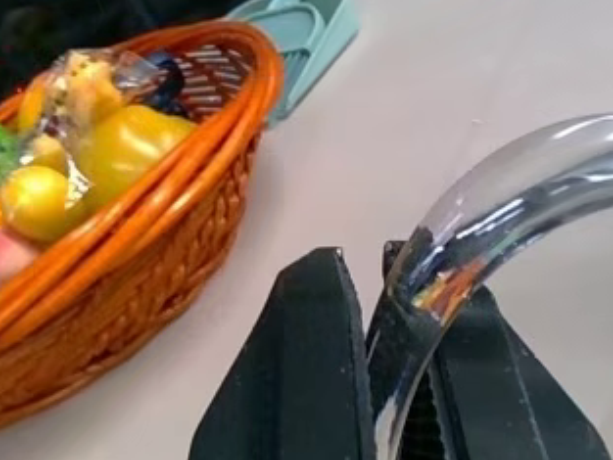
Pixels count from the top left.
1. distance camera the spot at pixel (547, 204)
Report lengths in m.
Approx. 0.075 m.
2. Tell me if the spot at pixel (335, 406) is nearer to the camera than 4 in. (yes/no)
Yes.
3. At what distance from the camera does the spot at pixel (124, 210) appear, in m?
Approx. 0.269 m.
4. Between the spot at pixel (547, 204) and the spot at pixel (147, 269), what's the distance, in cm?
Approx. 23.1 cm.
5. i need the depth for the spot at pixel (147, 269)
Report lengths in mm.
Approx. 291 mm.
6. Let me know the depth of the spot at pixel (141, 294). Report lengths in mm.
Approx. 295 mm.
